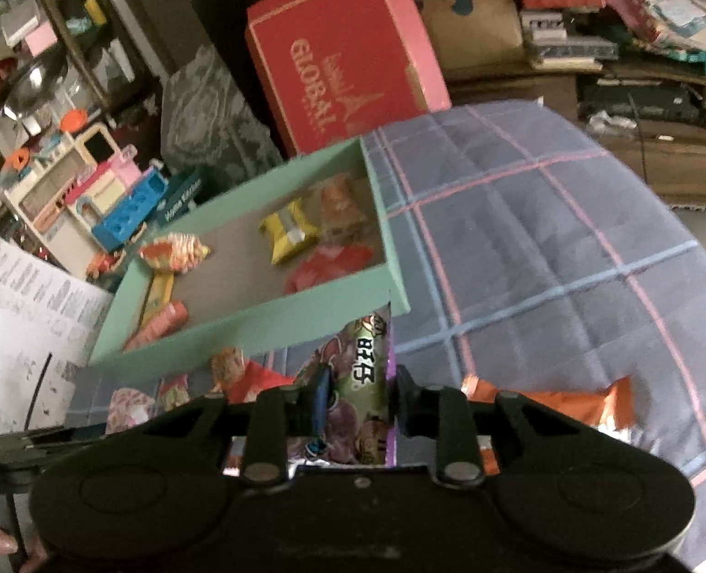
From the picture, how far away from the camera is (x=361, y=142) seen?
38.6 centimetres

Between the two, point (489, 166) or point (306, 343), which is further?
point (489, 166)

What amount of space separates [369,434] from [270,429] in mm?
51

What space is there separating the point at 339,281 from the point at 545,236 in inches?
7.29

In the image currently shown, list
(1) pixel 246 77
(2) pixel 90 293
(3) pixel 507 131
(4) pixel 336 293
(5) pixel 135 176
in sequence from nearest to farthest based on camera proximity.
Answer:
1. (4) pixel 336 293
2. (3) pixel 507 131
3. (2) pixel 90 293
4. (1) pixel 246 77
5. (5) pixel 135 176

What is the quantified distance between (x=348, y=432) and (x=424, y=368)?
0.136 meters

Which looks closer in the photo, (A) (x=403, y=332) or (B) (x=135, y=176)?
(A) (x=403, y=332)

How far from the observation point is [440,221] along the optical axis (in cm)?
32.7

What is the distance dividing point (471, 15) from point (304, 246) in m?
0.582

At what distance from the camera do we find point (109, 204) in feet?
2.709

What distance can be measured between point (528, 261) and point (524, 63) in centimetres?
55.3

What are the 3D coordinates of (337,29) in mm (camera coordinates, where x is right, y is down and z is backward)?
(-32, -478, -500)

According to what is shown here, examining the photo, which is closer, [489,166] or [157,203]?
[489,166]

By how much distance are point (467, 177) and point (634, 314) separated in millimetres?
235

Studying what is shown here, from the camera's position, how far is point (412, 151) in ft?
1.435

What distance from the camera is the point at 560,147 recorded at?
33.9cm

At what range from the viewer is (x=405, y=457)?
0.198 metres

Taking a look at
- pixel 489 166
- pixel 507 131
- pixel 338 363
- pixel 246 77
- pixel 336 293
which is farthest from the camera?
pixel 246 77

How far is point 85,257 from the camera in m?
0.825

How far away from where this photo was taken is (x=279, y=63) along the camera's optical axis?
556mm

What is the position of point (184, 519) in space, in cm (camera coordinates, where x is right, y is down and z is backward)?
(-2.7, 3.7, -4.0)

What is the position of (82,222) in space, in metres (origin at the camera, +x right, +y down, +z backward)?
(-0.777, -0.186, -0.736)

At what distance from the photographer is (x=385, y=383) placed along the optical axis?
0.400ft
